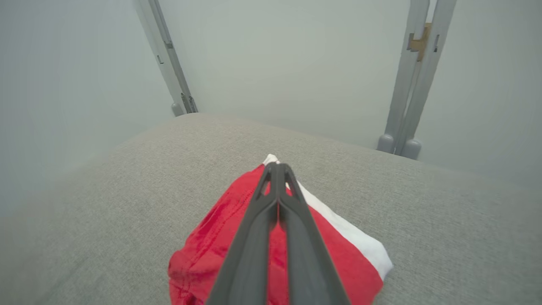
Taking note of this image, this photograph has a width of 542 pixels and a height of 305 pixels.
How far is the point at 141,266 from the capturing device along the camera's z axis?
0.763ft

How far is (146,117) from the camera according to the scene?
0.949m

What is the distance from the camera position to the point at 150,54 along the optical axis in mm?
899

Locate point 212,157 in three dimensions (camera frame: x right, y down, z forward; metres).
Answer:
(-0.107, 0.010, 0.381)

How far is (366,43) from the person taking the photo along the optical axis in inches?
20.36

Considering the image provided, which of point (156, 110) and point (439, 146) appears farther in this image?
point (156, 110)

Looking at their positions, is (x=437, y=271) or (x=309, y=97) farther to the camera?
(x=309, y=97)

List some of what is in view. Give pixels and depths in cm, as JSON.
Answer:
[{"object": "red cloth", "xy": [211, 241], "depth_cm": 18.5}]

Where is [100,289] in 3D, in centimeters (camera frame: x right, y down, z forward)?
(-18.8, 15.2, 22.0)

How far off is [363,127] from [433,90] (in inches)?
7.88

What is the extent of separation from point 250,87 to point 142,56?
490 mm

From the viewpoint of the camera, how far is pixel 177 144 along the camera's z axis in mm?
445

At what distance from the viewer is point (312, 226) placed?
0.069 metres

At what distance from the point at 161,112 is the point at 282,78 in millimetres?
639

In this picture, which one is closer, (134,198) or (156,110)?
(134,198)

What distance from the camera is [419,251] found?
0.671ft

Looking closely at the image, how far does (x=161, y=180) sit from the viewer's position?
0.348m

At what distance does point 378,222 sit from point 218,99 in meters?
0.925
